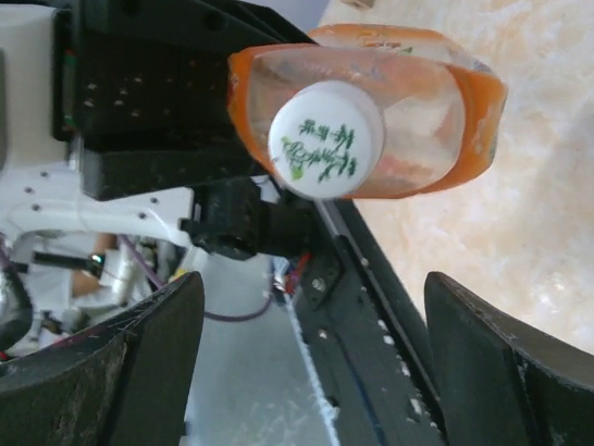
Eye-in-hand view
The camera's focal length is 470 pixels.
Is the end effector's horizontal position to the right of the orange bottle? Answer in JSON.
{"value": false}
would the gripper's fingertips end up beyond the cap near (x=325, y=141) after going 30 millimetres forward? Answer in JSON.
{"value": true}
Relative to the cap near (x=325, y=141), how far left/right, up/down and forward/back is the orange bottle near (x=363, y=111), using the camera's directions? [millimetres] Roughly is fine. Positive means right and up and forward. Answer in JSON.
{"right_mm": 10, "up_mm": 8, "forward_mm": -1}
